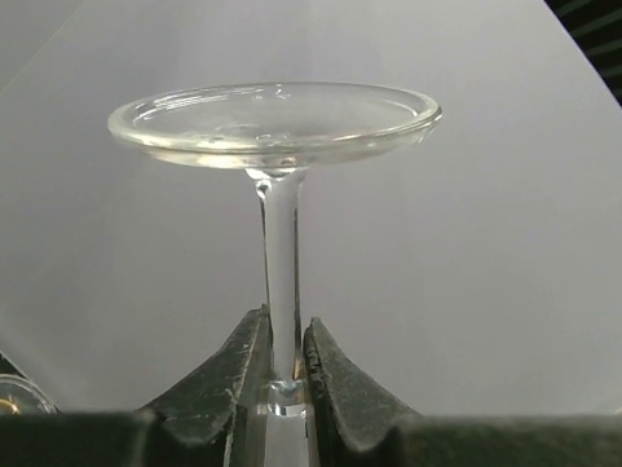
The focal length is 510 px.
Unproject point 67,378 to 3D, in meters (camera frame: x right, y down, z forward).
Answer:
(-0.418, 0.249, 0.842)

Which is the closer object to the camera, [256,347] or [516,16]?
[256,347]

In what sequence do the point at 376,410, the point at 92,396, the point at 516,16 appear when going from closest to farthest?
1. the point at 376,410
2. the point at 516,16
3. the point at 92,396

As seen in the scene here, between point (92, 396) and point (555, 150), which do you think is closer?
point (555, 150)

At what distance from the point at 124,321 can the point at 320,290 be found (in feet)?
1.08

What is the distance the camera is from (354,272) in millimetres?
778

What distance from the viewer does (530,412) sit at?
800mm

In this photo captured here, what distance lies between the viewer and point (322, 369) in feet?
0.32

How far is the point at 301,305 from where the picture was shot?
793mm

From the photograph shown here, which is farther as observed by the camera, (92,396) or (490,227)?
(92,396)

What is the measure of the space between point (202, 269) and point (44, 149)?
12.36 inches

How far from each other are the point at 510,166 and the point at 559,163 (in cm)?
6.8

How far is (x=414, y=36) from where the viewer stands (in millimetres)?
719

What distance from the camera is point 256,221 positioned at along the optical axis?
779mm

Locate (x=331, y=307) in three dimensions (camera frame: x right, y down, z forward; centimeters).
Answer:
(3.2, 11.6, 78.9)

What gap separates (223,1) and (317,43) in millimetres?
148

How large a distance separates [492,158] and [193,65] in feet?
1.49

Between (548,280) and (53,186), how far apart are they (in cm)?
77.9

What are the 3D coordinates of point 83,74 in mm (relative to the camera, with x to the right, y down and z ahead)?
(-347, -242, 768)

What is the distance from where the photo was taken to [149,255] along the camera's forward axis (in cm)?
80.1

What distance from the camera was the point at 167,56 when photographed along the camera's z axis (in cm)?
75.1

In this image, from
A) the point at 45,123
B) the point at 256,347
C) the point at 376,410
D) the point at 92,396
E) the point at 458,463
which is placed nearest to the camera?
the point at 458,463

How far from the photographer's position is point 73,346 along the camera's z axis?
0.83m
